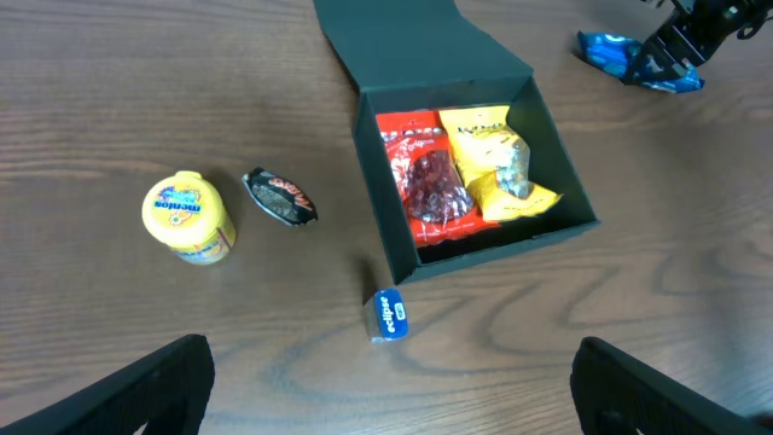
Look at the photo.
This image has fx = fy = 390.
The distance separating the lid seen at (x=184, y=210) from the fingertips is ten inches.
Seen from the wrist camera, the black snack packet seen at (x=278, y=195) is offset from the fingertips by four inches to the left.
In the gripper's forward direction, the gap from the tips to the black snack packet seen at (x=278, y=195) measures eleven inches.
